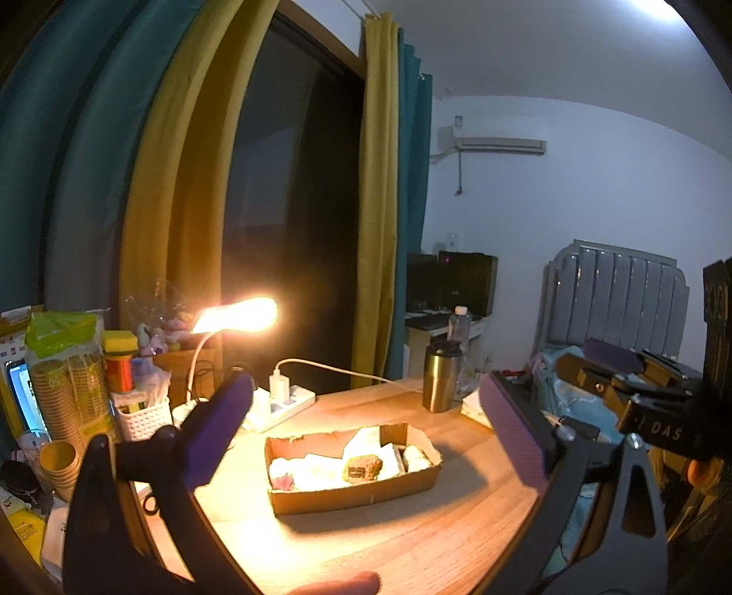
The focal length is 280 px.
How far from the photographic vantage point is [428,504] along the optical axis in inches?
13.40

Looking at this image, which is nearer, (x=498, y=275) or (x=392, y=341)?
(x=392, y=341)

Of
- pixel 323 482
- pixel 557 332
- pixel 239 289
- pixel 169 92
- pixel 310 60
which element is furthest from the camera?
pixel 557 332

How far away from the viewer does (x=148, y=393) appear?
33.9 cm

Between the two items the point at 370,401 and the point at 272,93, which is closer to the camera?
the point at 370,401

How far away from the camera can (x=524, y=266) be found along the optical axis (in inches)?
77.29

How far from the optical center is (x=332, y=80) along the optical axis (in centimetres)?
122.6

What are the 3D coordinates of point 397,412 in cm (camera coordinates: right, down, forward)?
(8.3, 28.0, 63.1)

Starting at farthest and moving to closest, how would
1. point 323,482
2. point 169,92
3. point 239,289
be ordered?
point 239,289
point 169,92
point 323,482

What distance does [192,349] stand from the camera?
463mm

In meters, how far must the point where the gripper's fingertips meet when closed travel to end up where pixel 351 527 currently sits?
0.333

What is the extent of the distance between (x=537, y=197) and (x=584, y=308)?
38.06 inches

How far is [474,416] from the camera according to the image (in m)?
0.575

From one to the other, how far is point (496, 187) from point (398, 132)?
1.270 meters

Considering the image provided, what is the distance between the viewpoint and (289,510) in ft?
0.980

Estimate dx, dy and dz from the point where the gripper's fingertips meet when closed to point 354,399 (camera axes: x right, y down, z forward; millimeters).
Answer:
(-22, 232, 554)

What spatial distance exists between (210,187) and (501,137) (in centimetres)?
227.6

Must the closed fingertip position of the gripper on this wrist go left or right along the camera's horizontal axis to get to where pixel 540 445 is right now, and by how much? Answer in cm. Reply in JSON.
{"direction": "right", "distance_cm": 5.3}

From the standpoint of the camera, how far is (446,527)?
0.287m

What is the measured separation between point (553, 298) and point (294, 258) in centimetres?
190.7

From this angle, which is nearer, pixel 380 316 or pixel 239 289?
pixel 239 289

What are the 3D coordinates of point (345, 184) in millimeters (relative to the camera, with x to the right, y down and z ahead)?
(-92, -569, 1354)

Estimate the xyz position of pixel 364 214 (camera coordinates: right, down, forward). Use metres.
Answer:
(0.005, -0.335, 1.133)

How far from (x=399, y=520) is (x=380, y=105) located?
143.3 centimetres

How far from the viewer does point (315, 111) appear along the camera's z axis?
120.1cm

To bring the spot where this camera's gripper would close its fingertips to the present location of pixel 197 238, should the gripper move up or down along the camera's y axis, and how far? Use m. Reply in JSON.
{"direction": "up", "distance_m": 0.168}

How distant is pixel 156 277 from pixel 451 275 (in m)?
1.881
